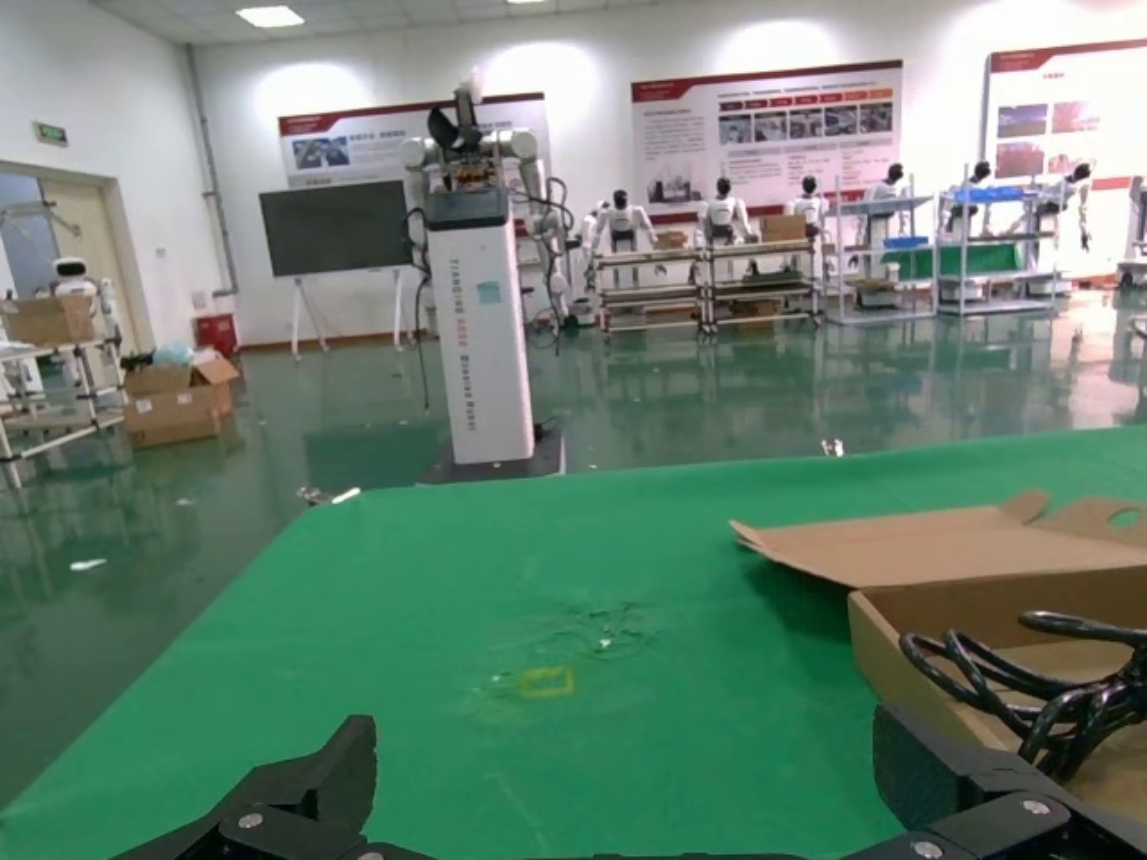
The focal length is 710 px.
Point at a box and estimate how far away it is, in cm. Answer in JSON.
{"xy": [33, 321], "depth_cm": 429.9}
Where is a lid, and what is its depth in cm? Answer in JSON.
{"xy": [1009, 538], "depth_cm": 62.4}
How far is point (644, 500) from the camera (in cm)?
82.9
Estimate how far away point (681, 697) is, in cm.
48.3
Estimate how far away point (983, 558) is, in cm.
57.4
